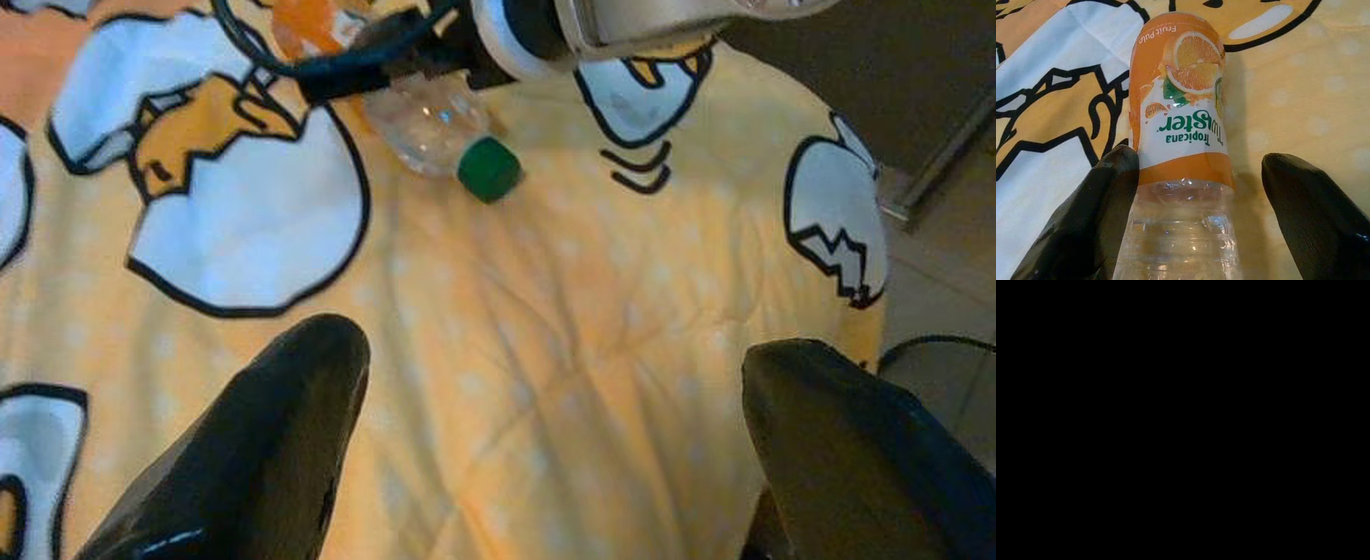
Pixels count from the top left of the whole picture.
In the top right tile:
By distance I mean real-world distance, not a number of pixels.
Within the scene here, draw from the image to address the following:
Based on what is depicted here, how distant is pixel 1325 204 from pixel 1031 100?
212 millimetres

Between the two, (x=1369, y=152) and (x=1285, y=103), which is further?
(x=1285, y=103)

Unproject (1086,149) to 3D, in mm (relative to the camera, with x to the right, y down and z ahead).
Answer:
(-63, 7, 156)

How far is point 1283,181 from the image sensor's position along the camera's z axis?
0.085 meters

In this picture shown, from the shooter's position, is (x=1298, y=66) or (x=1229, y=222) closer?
(x=1229, y=222)

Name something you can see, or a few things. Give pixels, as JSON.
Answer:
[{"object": "clear plastic bottle", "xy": [1180, 146]}]

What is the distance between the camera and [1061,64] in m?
0.202

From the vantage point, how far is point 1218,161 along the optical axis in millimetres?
103

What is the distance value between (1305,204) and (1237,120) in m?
0.068

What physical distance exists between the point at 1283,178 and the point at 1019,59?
0.771ft

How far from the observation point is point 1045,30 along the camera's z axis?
0.214 meters

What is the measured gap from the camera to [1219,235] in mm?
94

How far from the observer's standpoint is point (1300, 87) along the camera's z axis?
0.439ft

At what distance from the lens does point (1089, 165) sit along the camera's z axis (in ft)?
0.490

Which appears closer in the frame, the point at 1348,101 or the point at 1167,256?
the point at 1167,256

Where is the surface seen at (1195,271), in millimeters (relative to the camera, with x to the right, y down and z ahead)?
(5, 51, 90)

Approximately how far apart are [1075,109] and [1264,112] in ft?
0.432

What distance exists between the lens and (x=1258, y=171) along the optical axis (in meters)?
0.117
